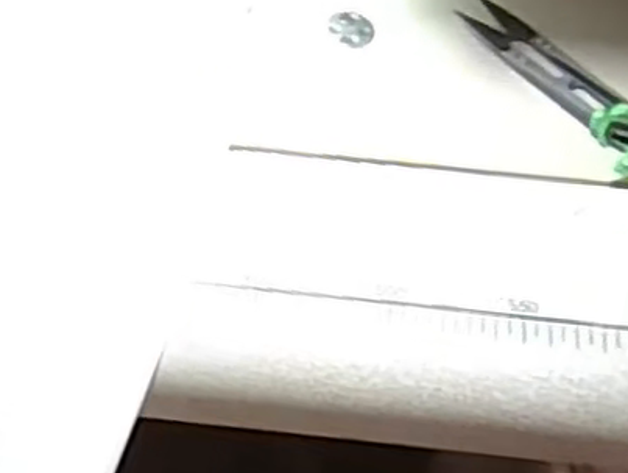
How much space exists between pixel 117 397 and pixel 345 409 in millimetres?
83

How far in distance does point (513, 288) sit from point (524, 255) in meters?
0.015

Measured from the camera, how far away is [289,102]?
1.378 ft

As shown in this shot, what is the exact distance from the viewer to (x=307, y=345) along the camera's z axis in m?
0.365

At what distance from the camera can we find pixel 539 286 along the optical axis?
380 millimetres

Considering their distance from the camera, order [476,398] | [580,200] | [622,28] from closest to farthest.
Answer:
[476,398], [580,200], [622,28]

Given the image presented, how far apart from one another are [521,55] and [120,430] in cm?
23.6

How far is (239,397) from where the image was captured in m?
0.361

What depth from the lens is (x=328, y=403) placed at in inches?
14.27

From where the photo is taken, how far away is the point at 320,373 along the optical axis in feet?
1.181

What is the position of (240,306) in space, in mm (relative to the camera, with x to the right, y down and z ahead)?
(-28, 27, 372)

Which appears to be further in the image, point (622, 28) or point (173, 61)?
point (622, 28)

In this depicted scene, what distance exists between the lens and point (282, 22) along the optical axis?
44.3 centimetres

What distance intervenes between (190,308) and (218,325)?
0.042 feet

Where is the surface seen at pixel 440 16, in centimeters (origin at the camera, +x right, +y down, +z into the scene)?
(5.5, -9.6, 45.4)

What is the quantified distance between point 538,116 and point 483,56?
3.9cm

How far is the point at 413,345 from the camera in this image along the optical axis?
0.367m

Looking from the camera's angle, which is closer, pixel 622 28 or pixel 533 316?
pixel 533 316

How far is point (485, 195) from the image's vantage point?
0.403 meters

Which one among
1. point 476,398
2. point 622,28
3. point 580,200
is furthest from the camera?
point 622,28

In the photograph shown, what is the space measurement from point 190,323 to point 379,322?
70 millimetres

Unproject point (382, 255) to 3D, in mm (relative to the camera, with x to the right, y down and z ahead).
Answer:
(27, 8, 391)
